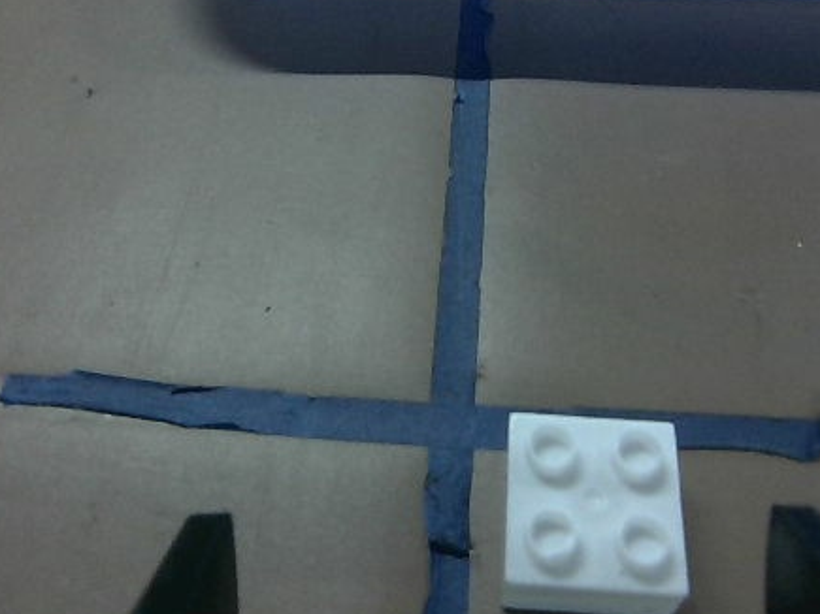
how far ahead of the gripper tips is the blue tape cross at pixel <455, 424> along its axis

3.4 cm

